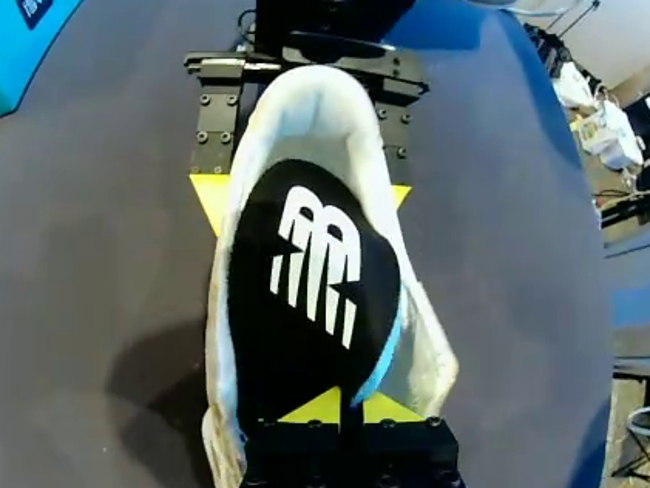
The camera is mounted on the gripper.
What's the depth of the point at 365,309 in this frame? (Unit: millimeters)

101

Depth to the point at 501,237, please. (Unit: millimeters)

249

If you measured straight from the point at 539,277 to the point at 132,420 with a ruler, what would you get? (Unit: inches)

13.6

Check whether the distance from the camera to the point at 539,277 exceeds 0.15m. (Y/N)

Y

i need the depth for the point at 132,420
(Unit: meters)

0.165

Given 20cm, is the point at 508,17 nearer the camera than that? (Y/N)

N

